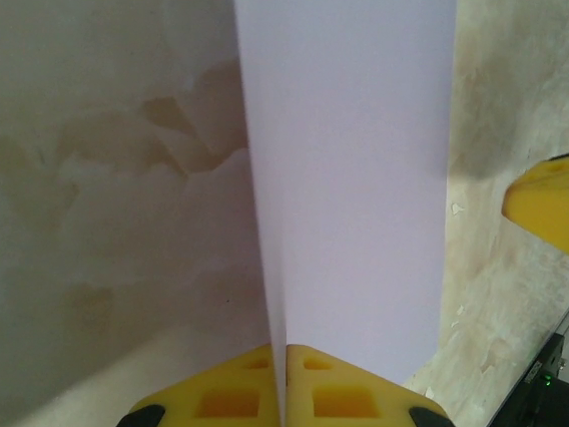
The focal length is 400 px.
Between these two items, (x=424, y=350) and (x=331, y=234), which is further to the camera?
(x=424, y=350)

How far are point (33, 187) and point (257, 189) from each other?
6.0 centimetres

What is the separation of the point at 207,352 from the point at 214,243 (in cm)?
3.4

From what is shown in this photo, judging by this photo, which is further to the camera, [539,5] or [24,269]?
[539,5]

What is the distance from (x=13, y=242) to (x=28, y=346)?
0.024 meters

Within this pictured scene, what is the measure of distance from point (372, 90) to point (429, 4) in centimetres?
5.3

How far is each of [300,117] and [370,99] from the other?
3.9cm

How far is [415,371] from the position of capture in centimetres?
22.0

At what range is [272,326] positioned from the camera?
0.135 metres

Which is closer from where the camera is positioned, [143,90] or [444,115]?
[143,90]

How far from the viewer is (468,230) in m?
0.236

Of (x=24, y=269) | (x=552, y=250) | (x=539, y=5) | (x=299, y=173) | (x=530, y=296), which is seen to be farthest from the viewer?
(x=552, y=250)

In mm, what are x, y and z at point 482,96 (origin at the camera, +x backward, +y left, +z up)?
(-220, -110, 65)

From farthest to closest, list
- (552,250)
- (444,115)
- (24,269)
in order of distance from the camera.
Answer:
1. (552,250)
2. (444,115)
3. (24,269)

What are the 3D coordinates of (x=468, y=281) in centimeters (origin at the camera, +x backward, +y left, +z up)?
(-25.0, -11.8, -4.3)

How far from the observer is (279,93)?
0.399ft

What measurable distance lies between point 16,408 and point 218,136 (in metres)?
0.079

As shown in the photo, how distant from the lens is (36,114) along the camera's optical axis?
79 millimetres

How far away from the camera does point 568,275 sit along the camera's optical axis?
0.467m

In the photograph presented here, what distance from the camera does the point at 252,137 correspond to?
0.117 m

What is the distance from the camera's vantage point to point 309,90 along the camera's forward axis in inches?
5.12

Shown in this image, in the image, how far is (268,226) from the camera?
0.127 meters

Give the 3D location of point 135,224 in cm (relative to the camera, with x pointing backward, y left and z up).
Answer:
(-9.6, 3.6, -0.3)
